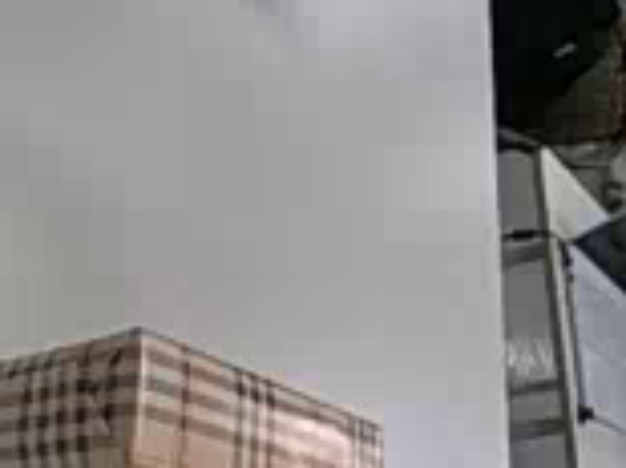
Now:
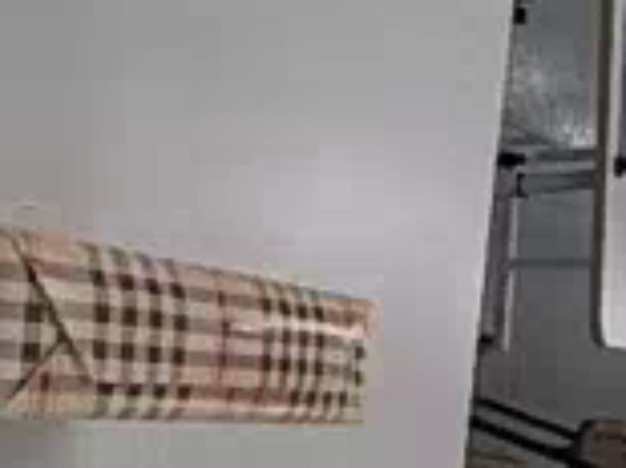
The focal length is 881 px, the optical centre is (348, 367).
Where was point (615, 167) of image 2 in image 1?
[579, 416]
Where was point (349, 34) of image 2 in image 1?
[406, 384]
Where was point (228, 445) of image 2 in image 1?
out of view
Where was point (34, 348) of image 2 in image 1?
out of view
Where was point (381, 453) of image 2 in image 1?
out of view
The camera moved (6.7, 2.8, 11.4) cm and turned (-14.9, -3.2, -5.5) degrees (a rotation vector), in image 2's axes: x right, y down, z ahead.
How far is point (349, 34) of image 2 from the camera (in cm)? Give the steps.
Match in image 1: (406, 384)
Lens distortion: small
Corrected for the turn = (406, 384) rotated by (14.9, 3.2, 5.5) degrees = (468, 159)
Disparity in y = 159 − 34 = 125 px
Pixels from centre = 159 − 367 = -208 px
Depth = (focal length × move down − pixels from centre × move ahead) / disparity = (881 × 2.8 − (-208) × 11.4) / 125 = (2466.8 − (-2371.2)) / 125 = 4838 / 125 = 38.7 cm
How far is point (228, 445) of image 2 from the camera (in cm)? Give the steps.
Match in image 1: out of view, so can't triangulate
Estimated depth ≈ 33.3 cm
